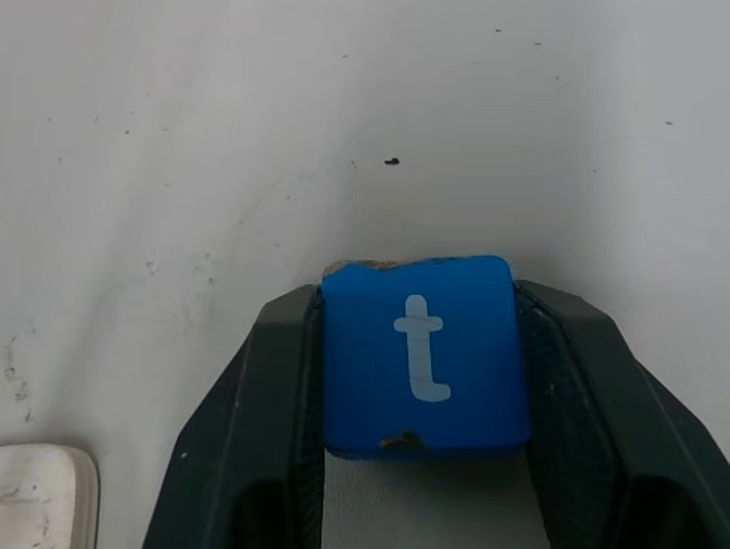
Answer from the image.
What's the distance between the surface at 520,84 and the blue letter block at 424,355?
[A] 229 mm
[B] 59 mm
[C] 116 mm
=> B
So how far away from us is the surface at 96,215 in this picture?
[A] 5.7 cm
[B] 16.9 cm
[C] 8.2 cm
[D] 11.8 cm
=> D
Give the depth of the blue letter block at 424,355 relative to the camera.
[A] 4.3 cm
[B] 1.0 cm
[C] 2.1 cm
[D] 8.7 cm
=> D
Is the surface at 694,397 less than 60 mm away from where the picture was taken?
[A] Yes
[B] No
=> B
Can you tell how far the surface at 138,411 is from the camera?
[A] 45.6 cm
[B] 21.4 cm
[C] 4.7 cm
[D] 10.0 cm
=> D
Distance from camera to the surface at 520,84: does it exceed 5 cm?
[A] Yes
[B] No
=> A
